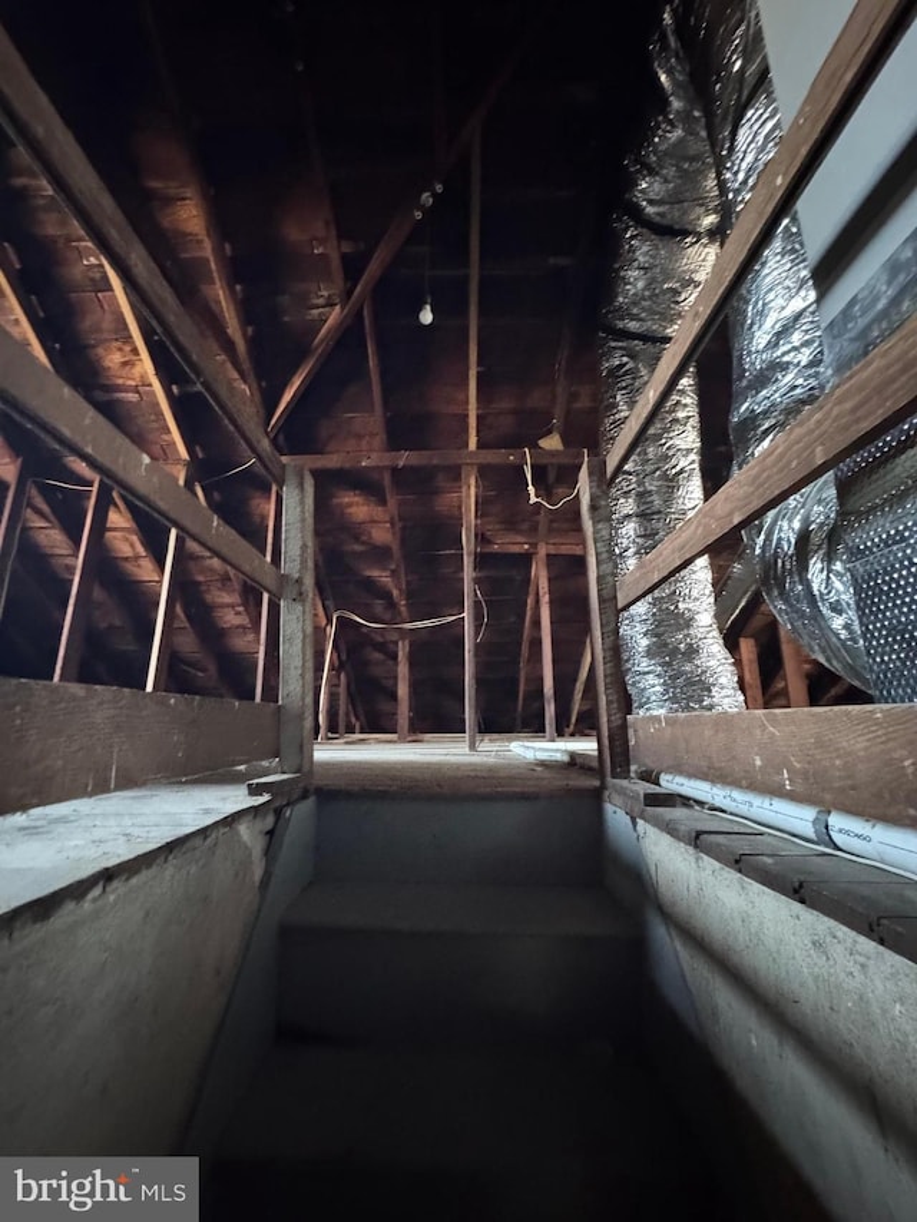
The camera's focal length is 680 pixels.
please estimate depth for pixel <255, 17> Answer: Approximately 174 cm
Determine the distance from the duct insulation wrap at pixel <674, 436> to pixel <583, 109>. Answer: Approximately 102 cm
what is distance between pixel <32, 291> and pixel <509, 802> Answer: Approximately 227 cm
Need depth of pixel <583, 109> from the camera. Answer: Approximately 192 cm
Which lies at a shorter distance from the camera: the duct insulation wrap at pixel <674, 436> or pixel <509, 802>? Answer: Pixel <509, 802>
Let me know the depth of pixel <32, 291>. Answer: Approximately 220 cm
